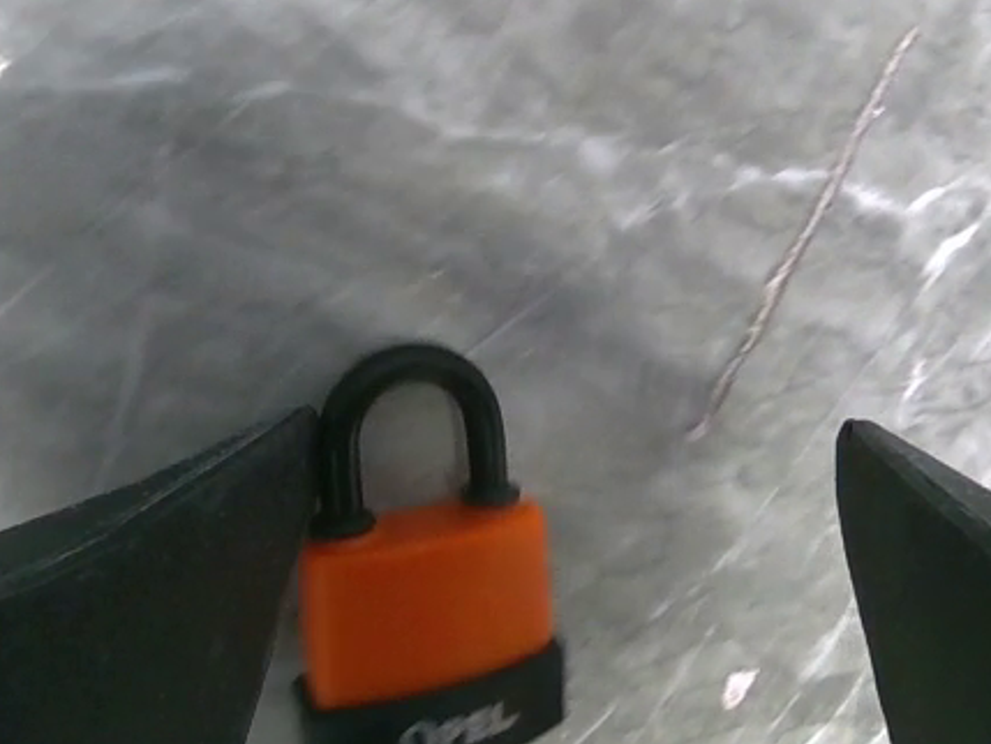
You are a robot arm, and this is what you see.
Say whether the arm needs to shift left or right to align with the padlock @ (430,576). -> left
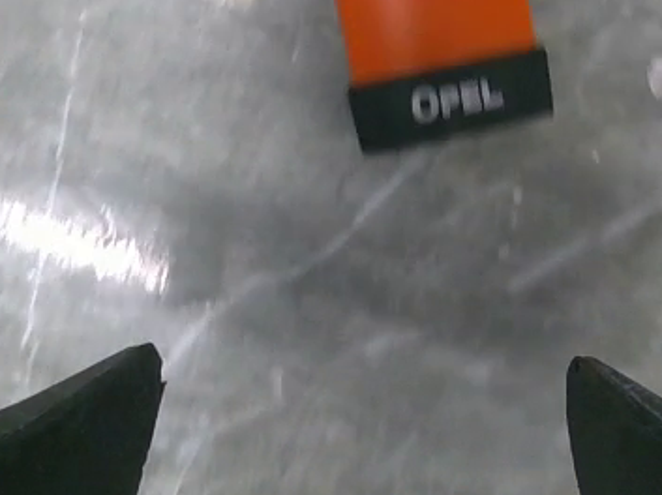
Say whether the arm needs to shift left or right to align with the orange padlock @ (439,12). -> right
